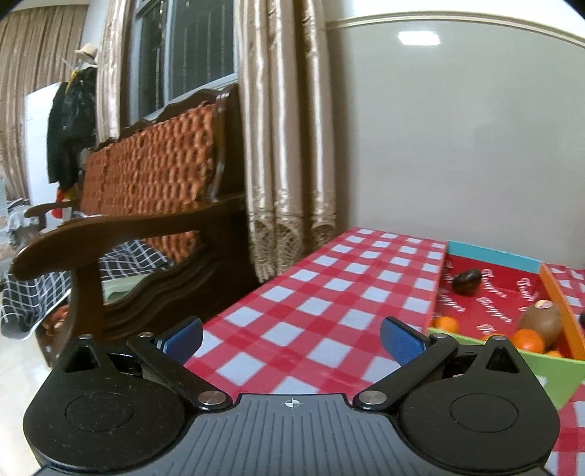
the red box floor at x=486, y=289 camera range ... 327 millimeters.
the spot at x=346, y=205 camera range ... 695 millimeters.
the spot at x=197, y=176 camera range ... 705 millimeters.
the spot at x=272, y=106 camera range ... 550 millimeters.
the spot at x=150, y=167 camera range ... 875 millimeters.
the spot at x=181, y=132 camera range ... 753 millimeters.
